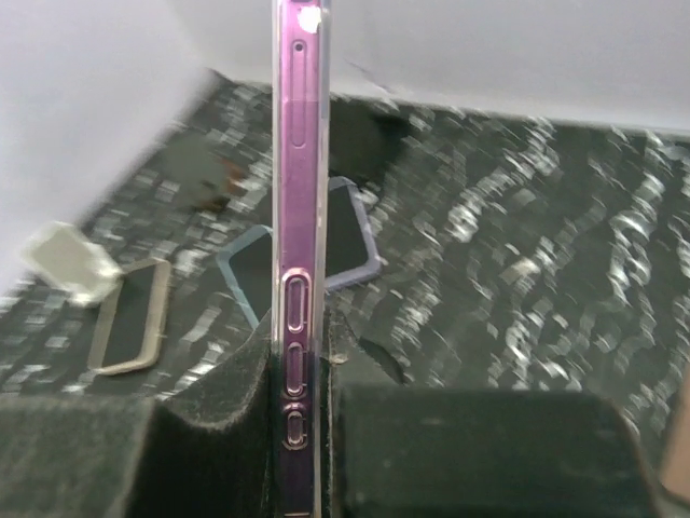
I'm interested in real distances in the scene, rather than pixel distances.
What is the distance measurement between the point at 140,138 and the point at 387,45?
1.559ft

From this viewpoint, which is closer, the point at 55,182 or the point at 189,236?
the point at 189,236

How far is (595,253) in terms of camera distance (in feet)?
1.496

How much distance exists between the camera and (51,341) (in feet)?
1.952

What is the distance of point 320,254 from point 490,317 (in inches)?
15.09

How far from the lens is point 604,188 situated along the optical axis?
1.636 ft

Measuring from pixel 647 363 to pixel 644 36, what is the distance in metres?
0.325

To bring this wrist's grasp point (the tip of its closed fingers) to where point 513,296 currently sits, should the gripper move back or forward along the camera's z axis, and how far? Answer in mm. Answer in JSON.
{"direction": "forward", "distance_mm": 304}

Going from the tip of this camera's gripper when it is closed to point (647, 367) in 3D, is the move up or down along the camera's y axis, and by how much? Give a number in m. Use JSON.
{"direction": "down", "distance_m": 0.069}

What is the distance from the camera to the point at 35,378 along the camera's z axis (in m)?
0.565

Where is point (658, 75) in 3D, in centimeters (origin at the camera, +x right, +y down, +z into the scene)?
(32.7, -19.2, 49.5)

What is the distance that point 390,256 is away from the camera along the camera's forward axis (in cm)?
52.3

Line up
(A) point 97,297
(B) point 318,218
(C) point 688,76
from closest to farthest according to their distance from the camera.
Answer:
(B) point 318,218 → (C) point 688,76 → (A) point 97,297

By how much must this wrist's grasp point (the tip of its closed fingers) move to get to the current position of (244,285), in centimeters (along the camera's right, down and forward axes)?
(-10.5, 1.2, 39.3)

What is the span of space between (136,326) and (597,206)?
1.749 feet

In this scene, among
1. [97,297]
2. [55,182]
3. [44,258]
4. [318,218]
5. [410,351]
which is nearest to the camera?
[318,218]

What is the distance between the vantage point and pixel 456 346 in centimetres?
43.8

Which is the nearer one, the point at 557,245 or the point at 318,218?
the point at 318,218

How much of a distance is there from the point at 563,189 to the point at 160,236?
523mm

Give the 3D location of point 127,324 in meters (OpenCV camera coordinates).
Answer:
(-0.265, 0.080, 0.559)

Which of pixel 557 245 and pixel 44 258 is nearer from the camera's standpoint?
pixel 557 245

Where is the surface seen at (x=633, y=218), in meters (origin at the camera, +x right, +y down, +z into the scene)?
(0.284, -0.040, 0.467)

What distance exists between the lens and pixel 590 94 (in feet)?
1.793

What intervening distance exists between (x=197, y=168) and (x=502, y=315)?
1.455 feet

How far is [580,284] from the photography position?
0.441 meters

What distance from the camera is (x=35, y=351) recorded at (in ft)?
1.945

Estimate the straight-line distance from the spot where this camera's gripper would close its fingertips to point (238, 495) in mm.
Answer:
96
